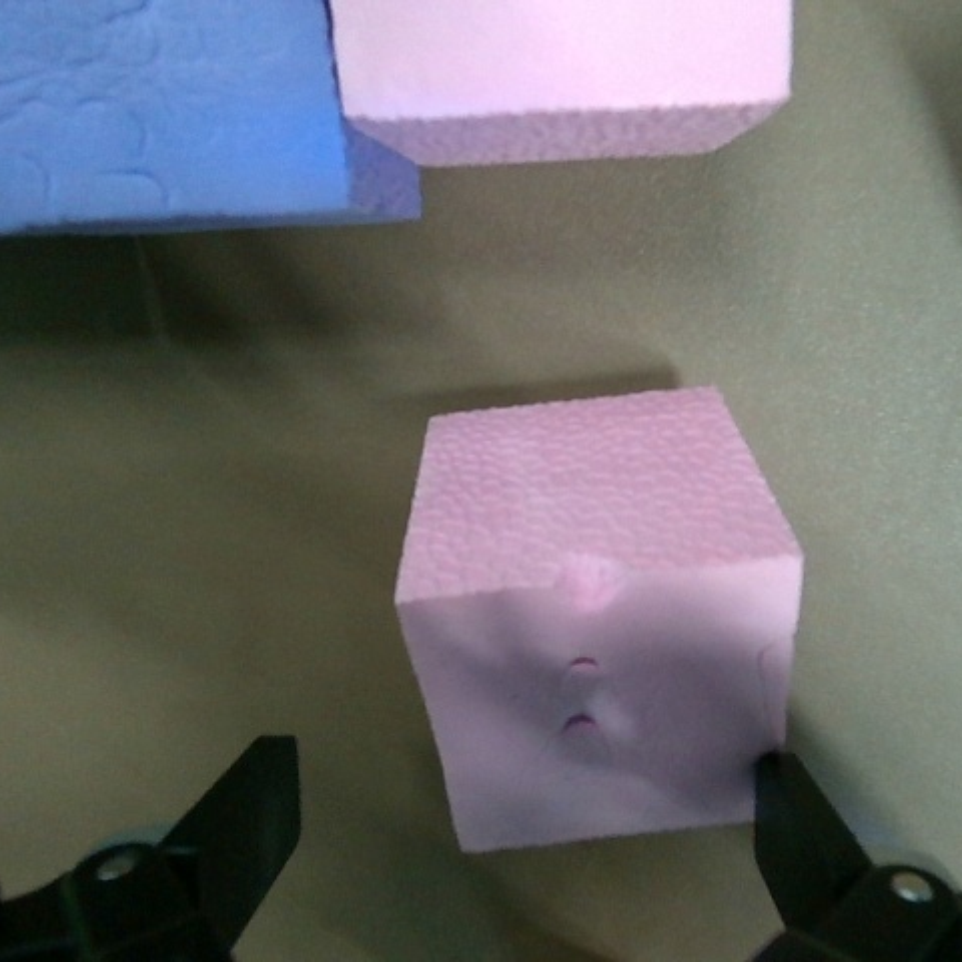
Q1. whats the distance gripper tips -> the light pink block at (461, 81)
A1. 13.2 cm

